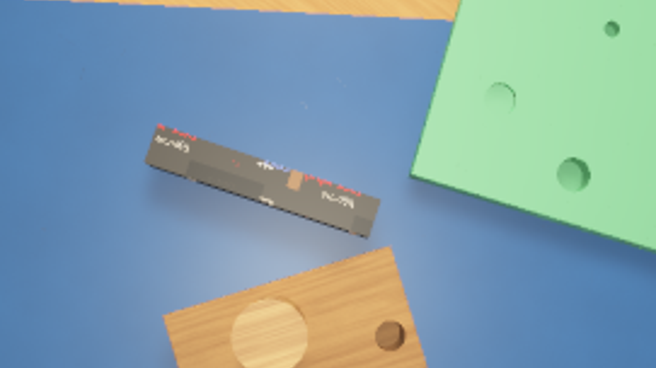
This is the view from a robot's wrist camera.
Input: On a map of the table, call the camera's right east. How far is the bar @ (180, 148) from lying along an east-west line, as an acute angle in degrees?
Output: ~18 deg.
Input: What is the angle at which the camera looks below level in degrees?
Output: ~83 deg.
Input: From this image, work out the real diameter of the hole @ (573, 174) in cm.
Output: ~1.8 centimetres.
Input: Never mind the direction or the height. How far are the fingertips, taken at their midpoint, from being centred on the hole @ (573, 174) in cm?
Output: ~15.6 centimetres.
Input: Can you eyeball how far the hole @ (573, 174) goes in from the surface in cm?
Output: ~1.0 centimetres.
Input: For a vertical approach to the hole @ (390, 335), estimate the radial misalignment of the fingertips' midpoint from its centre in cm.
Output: ~2.9 centimetres.
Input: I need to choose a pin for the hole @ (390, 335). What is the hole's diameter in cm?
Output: ~1.5 centimetres.
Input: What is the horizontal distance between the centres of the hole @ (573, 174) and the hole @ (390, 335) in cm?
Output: ~12.7 centimetres.
